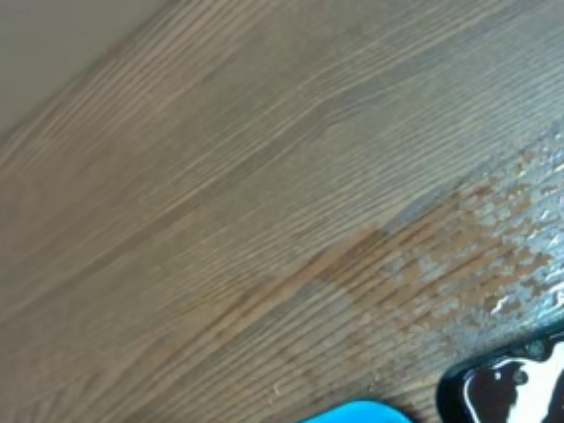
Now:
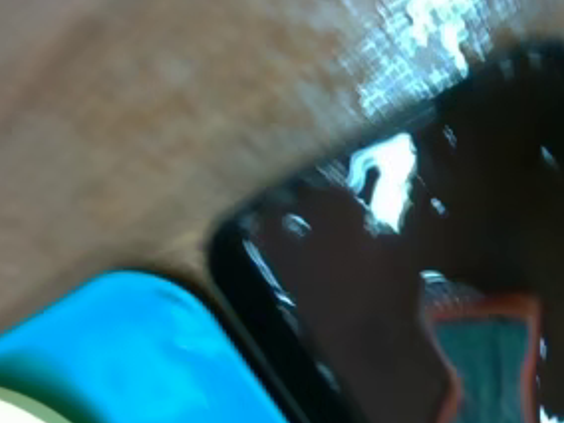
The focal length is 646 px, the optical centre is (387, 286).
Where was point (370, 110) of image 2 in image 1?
out of view
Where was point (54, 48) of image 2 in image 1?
[354, 247]
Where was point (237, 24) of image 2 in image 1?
[479, 244]
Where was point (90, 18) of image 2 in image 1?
[382, 231]
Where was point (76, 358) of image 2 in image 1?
out of view
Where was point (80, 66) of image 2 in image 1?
[368, 259]
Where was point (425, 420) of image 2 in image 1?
out of view
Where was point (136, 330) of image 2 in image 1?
out of view
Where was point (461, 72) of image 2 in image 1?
out of view
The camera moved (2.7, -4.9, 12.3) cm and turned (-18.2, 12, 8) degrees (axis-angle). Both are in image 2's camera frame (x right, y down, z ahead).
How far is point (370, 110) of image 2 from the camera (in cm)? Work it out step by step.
Match in image 1: out of view, so can't triangulate
Depth ≈ 29.8 cm
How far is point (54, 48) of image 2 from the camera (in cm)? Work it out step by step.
Match in image 1: (354, 247)
Lens distortion: small
Without the rotation = (354, 247) rotated by (18.2, -12, -8) degrees = (185, 40)
Disparity in x = 185 − 54 = 131 px
Pixels from centre = 185 − 387 = -202 px
Depth = (focal length × move right − pixels from centre × move ahead) ÷ disparity = (646 × 2.7 − (-202) × 12.3) ÷ 131 = (1744.2 − (-2484.6)) ÷ 131 = 4228.8 ÷ 131 = 32.3 cm
